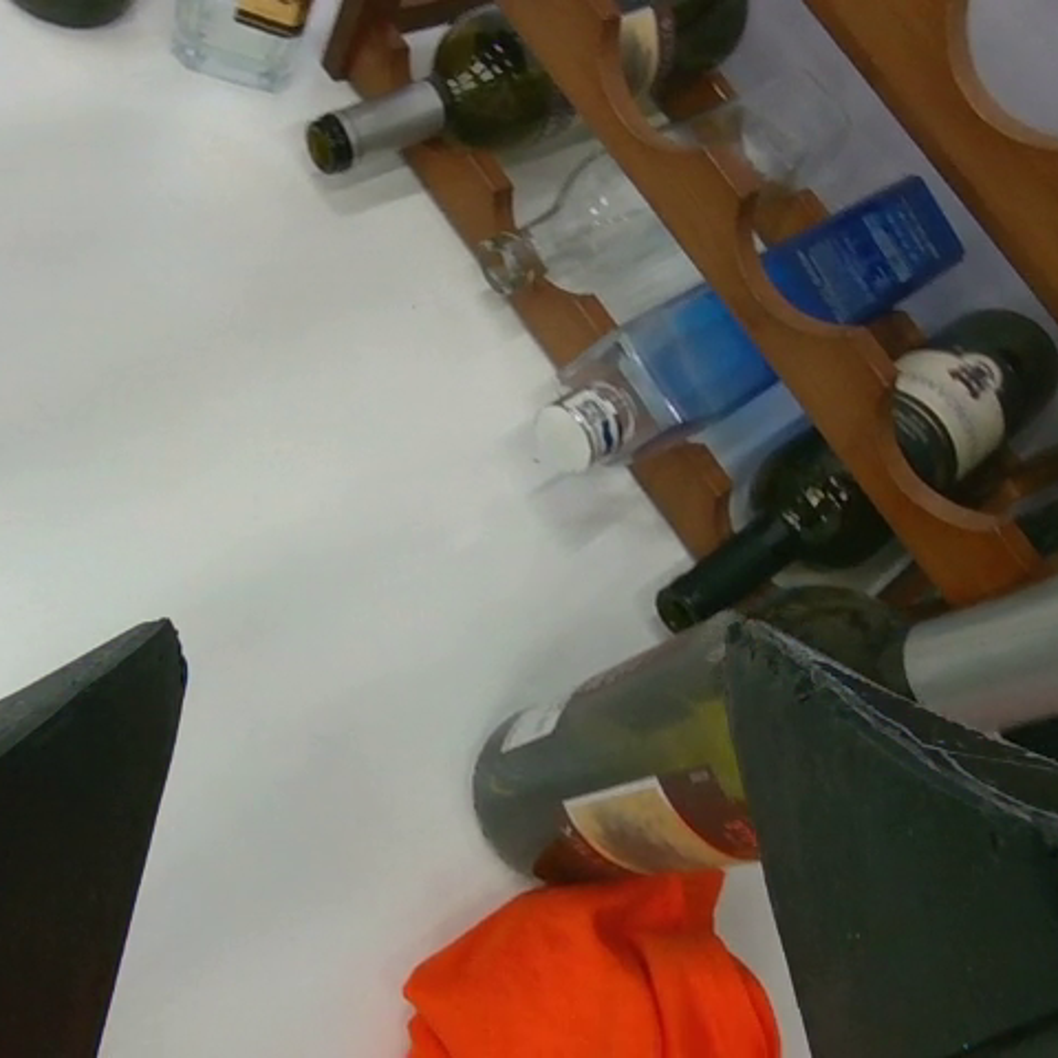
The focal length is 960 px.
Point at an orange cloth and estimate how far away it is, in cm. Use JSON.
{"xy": [598, 975], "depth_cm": 33.5}
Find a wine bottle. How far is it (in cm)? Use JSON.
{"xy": [488, 100], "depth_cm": 50.0}
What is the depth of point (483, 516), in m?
0.46
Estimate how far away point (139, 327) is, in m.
0.43
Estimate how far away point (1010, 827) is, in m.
0.07
